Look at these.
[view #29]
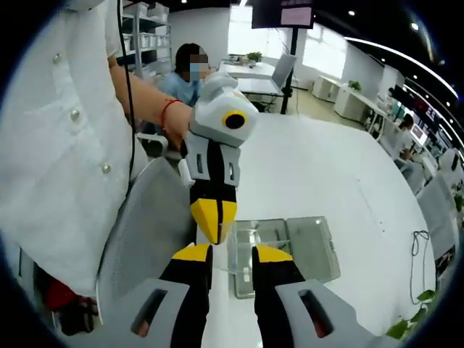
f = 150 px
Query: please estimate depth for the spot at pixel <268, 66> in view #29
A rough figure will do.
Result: Roughly 263 cm
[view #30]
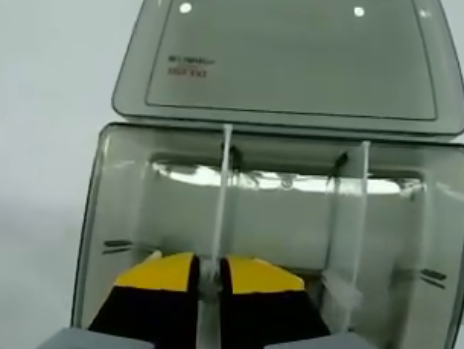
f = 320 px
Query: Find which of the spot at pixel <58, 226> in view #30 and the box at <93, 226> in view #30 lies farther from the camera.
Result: The spot at pixel <58, 226> in view #30
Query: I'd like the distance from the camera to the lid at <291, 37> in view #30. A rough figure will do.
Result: Roughly 15 cm
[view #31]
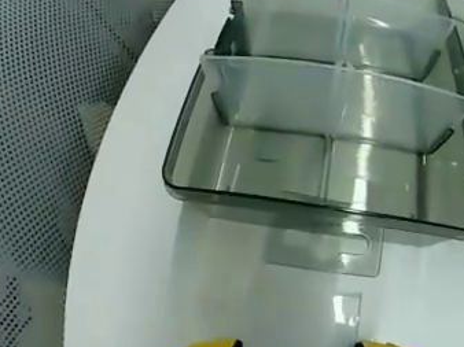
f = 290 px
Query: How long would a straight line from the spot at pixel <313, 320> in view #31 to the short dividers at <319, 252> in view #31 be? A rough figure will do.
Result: Roughly 5 cm
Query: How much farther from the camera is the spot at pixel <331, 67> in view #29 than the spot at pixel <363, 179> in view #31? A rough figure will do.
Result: 312 cm
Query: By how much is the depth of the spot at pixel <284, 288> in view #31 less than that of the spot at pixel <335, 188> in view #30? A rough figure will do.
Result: 4 cm
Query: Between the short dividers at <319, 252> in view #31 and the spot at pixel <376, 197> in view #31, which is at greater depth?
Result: The spot at pixel <376, 197> in view #31
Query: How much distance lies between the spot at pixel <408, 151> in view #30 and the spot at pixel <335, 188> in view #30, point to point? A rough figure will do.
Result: Roughly 4 cm
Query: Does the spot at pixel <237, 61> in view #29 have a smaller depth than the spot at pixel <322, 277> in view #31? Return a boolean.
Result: False
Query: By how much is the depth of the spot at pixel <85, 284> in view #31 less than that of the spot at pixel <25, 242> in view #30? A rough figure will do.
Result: 4 cm
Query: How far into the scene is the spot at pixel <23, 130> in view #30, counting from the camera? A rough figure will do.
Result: Roughly 19 cm
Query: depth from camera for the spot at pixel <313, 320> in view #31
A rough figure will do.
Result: Roughly 11 cm
